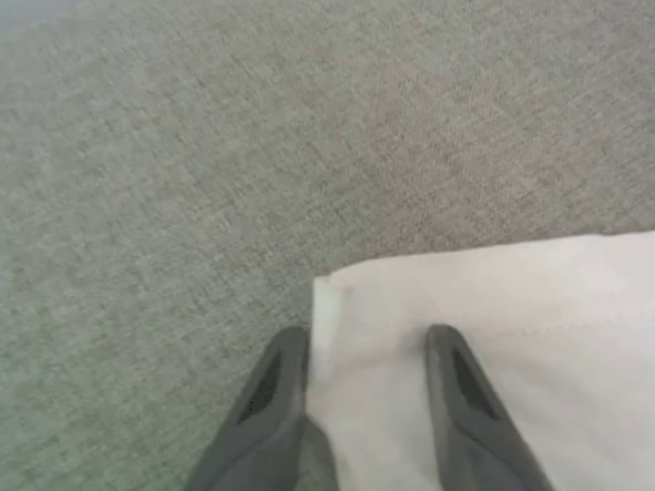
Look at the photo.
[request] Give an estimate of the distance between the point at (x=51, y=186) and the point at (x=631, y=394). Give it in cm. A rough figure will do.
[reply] Just about 12 cm.
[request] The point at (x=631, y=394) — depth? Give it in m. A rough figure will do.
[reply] It's about 0.10 m away.
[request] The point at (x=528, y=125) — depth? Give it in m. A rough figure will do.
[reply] 0.12 m.
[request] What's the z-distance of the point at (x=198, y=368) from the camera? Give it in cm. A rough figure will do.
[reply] Looks like 10 cm.
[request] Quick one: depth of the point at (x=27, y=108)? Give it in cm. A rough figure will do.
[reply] Approximately 13 cm.
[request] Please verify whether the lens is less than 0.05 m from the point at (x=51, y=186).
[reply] No
